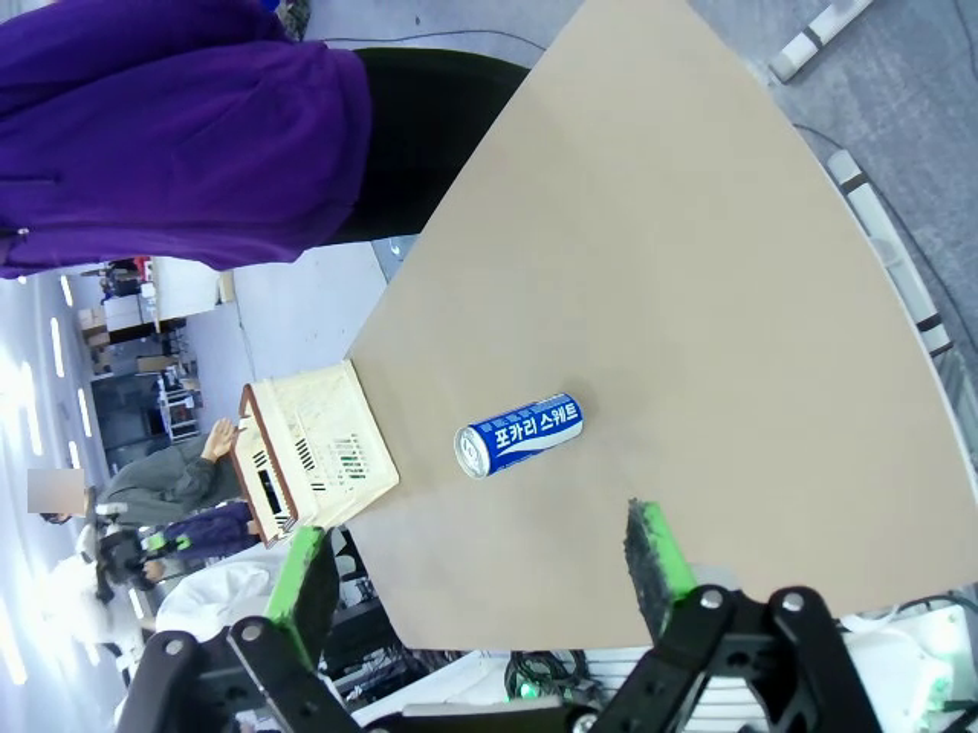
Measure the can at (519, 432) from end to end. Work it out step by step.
Physical size ≈ 14.0 cm
Edges: (457, 459), (580, 406)
Apparent size = √((580 − 457)² + (459 − 406)²) = 134 px
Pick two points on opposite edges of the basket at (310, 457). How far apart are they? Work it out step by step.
Physical size ≈ 27.1 cm
Edges: (285, 377), (334, 523)
Apparent size = √((334 − 285)² + (523 − 377)²) = 154 px
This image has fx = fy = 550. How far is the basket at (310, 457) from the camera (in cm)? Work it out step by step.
Depth = focal length × physical size ÷ apparent size = 550 × 27.1 ÷ 154 = 96.8 cm
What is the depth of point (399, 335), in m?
0.851
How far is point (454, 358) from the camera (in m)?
0.746
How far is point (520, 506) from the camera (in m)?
0.703
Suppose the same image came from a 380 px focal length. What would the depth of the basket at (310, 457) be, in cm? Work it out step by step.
Depth = focal length × physical size ÷ apparent size = 380 × 27.1 ÷ 154 = 66.9 cm
